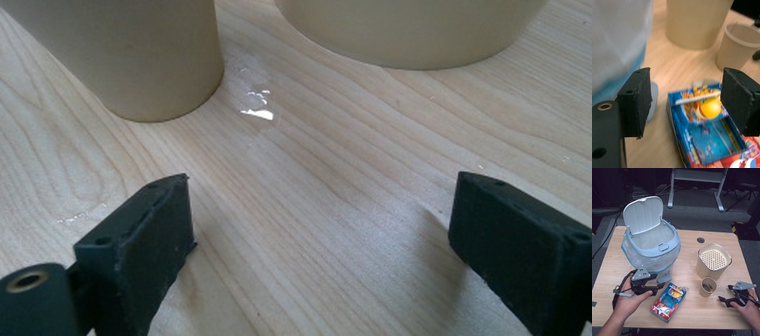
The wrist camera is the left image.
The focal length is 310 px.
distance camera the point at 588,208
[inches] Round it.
4 inches.
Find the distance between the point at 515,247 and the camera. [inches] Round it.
3 inches.
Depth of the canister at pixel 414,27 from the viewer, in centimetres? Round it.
12 centimetres.
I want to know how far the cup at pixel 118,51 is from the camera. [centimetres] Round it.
9 centimetres.
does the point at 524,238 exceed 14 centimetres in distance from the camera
No.
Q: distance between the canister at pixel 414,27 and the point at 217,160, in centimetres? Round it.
9 centimetres.
